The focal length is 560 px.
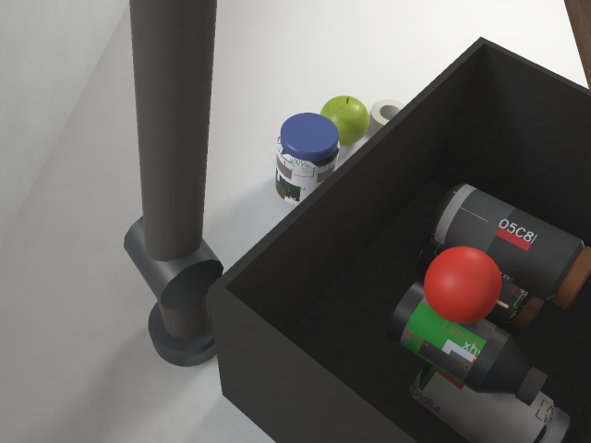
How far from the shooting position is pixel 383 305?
2.084 feet

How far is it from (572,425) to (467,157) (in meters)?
0.32

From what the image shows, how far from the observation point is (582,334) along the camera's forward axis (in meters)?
0.63

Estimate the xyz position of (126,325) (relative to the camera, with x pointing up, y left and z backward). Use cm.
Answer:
(-11.3, 18.3, -60.5)

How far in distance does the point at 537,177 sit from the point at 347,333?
0.28 meters

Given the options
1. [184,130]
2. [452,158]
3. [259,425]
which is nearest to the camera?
[184,130]

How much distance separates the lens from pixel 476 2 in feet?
3.33

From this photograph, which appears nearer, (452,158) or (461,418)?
(461,418)

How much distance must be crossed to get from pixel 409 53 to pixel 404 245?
38.3cm

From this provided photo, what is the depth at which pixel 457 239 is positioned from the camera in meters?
0.55

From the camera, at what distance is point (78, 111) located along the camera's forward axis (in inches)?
31.15

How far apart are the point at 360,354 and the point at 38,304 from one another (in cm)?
35.6

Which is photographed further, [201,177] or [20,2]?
[20,2]

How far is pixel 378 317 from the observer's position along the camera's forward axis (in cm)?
62.5

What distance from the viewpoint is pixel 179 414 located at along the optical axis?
553 millimetres

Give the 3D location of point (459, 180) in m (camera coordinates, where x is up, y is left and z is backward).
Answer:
(0.053, -0.211, -0.718)

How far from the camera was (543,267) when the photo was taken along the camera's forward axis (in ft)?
1.65
